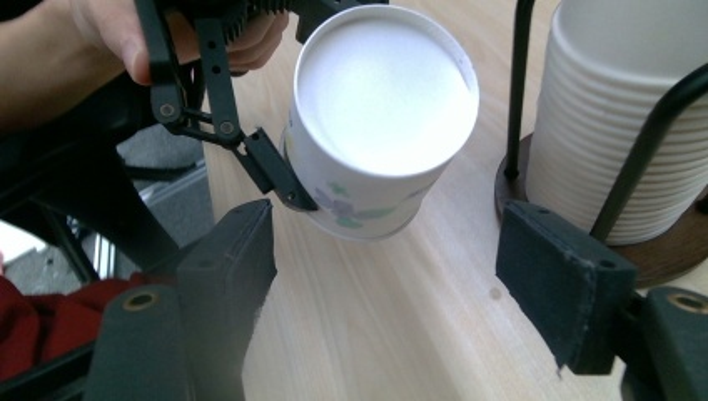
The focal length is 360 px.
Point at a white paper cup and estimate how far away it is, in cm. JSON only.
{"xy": [384, 107], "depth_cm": 10.7}
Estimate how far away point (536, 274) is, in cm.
8.1
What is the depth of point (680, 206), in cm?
15.8
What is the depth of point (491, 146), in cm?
24.8
